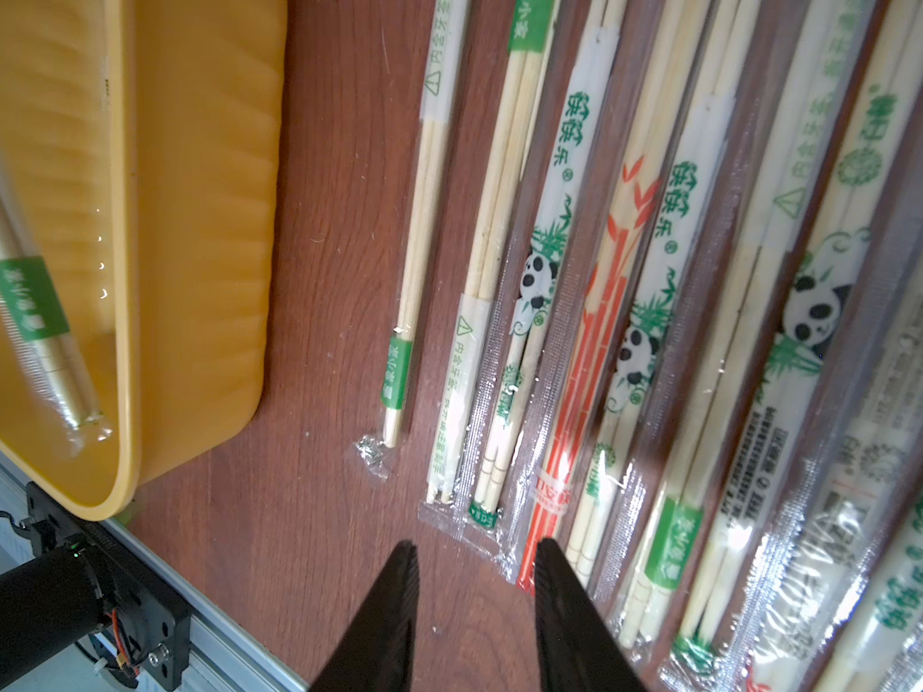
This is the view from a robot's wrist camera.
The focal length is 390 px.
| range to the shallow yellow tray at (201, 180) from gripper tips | 14.7 cm. |
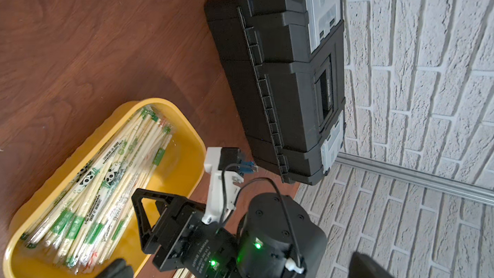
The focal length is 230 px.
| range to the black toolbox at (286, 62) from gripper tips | 31.9 cm. |
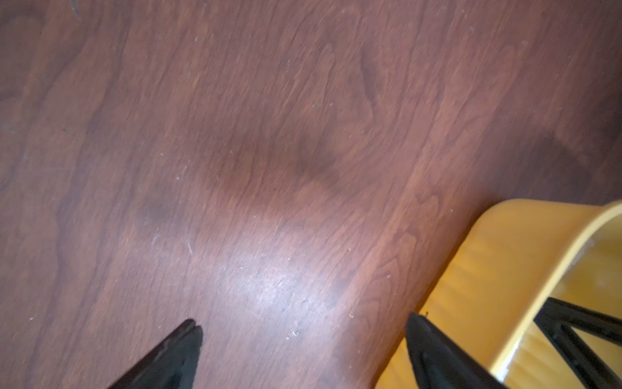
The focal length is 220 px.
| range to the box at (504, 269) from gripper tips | 13.4 cm. |
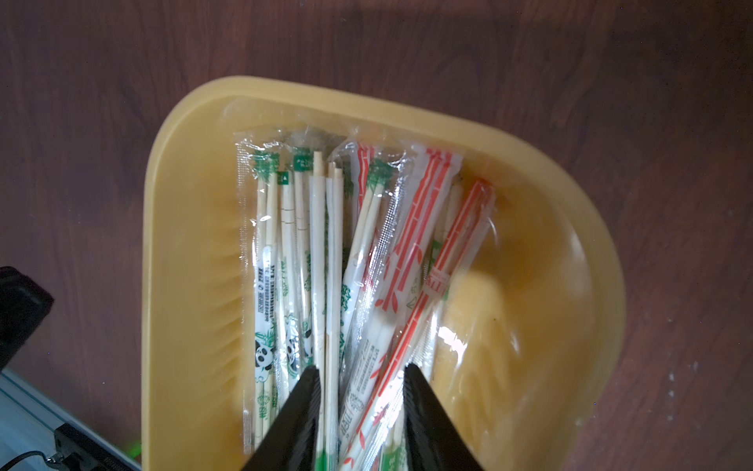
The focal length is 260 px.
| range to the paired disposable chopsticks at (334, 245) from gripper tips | 5.7 cm. |
